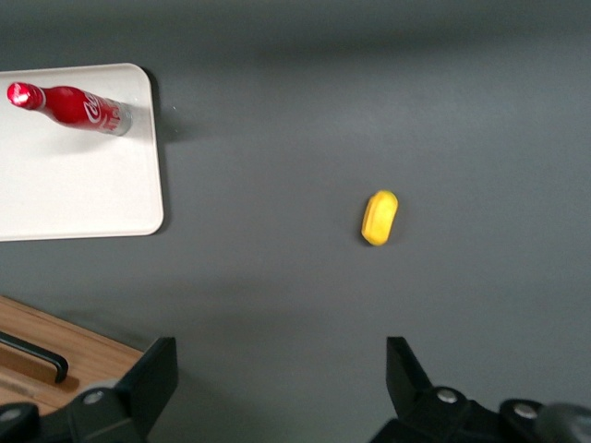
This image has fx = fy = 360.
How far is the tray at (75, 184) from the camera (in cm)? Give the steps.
True size ≈ 26.6 cm
Edges: (75, 67), (82, 236)
Apparent size = sqrt((82 - 75)^2 + (236 - 67)^2) = 169 px
Depth = focal length * true size / apparent size = 360 * 26.6 / 169 = 56.7 cm
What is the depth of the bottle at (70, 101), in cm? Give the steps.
True size ≈ 4.8 cm
Edges: (64, 125), (74, 88)
Apparent size = sqrt((74 - 64)^2 + (125 - 88)^2) = 38 px
Depth = focal length * true size / apparent size = 360 * 4.8 / 38 = 45.5 cm
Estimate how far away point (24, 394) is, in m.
0.468
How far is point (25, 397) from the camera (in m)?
0.466
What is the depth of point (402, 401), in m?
0.112
